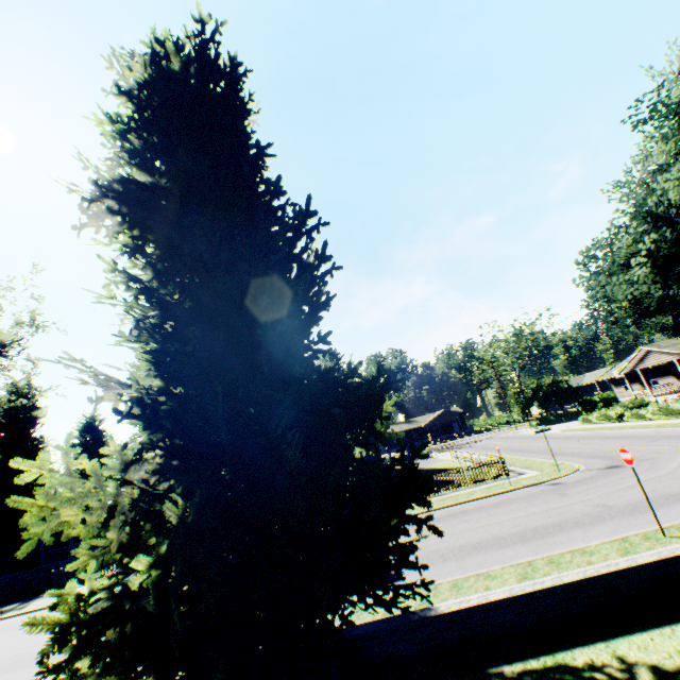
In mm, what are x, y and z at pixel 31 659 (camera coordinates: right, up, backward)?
(-10802, -11173, -11898)

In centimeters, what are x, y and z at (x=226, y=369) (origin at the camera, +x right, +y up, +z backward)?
(-206, -53, -620)

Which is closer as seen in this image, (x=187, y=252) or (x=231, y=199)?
(x=187, y=252)

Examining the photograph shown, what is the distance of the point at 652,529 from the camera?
9523 mm

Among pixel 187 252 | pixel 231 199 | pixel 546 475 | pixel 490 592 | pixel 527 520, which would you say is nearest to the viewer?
pixel 187 252

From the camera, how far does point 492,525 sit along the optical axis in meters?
13.5

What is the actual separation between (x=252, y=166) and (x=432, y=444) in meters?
67.6

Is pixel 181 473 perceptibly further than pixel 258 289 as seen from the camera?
No

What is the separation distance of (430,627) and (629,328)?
109 feet

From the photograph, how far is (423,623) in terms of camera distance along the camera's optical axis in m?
6.80

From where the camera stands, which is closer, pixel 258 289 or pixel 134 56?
pixel 258 289

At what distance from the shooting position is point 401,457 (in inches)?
274

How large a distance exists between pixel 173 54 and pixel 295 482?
813 centimetres

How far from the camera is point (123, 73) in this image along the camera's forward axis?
7531 mm

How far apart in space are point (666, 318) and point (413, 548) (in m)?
30.6

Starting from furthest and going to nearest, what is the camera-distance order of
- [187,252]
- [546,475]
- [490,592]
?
[546,475] → [490,592] → [187,252]

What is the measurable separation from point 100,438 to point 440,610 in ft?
183

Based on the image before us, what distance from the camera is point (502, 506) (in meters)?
15.7

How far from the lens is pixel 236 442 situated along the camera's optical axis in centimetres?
647

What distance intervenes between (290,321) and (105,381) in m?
3.58

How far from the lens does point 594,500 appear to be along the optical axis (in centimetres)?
1332

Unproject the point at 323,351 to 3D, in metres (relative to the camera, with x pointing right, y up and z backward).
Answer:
(-0.38, -0.25, -7.76)

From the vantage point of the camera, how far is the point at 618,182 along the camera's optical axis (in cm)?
2773
